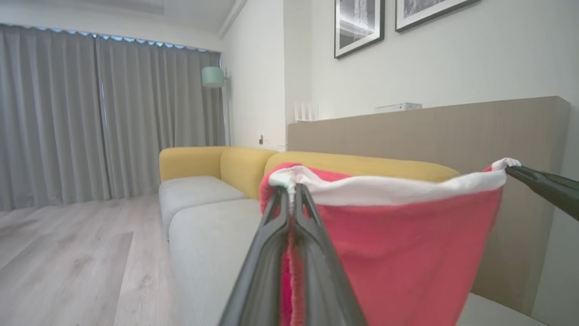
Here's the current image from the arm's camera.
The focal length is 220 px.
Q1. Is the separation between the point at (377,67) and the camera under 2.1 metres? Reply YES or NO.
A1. YES

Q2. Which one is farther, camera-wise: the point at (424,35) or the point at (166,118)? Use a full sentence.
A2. Between the point at (424,35) and the point at (166,118), the greater distance from the camera belongs to the point at (166,118).

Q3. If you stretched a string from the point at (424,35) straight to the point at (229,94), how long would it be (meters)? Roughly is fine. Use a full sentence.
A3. The distance of the point at (424,35) from the point at (229,94) is about 2.6 metres.

